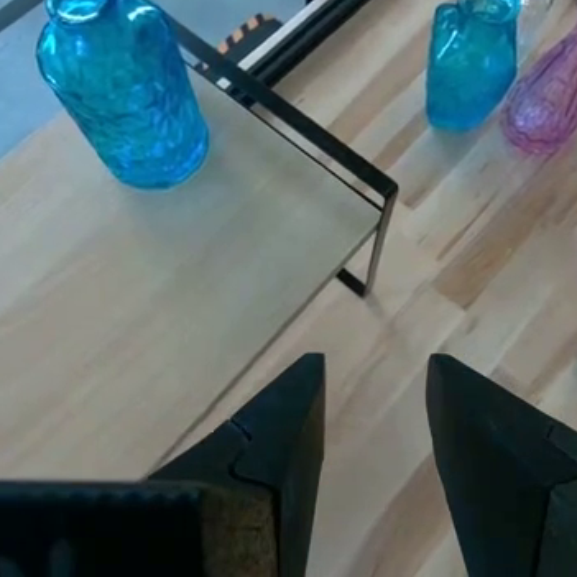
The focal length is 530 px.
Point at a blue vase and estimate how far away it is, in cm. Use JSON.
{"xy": [107, 48], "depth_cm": 23.6}
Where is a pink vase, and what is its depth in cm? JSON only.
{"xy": [546, 106], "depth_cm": 45.3}
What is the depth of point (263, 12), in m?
1.654
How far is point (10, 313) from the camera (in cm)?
28.5
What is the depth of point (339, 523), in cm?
38.8
